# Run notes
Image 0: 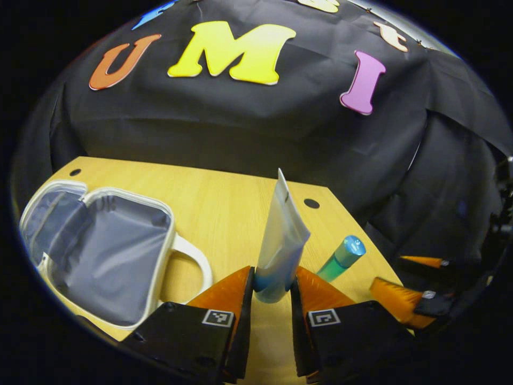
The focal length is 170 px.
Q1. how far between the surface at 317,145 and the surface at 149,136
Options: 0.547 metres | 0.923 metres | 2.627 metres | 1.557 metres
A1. 0.547 metres

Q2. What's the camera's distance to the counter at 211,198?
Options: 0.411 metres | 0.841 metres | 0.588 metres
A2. 0.411 metres

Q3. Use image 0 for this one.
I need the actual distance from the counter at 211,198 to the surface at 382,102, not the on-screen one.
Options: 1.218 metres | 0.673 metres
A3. 0.673 metres

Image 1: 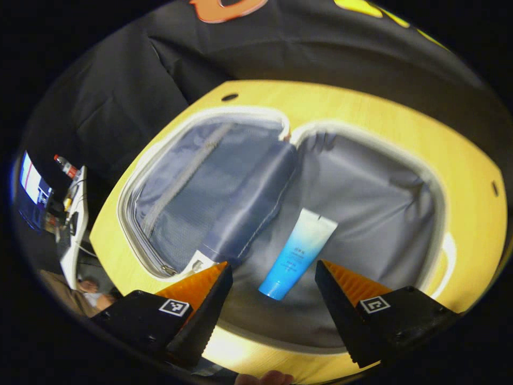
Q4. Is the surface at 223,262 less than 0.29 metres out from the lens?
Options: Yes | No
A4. Yes

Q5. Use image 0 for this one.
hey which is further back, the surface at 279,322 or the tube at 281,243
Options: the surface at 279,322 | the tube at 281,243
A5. the surface at 279,322

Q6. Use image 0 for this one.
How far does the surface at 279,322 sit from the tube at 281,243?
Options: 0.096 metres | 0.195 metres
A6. 0.195 metres

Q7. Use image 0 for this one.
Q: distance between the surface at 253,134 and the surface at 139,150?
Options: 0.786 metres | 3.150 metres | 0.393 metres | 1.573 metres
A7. 0.393 metres

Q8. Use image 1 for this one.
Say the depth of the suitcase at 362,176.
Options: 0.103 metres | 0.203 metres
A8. 0.203 metres

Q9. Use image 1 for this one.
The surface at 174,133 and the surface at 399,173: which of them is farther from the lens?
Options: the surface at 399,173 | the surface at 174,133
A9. the surface at 174,133

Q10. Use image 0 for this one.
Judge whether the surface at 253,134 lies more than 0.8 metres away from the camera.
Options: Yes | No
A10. No

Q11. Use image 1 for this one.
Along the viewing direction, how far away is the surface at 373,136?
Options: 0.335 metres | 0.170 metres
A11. 0.170 metres

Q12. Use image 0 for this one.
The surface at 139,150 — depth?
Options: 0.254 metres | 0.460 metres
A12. 0.460 metres

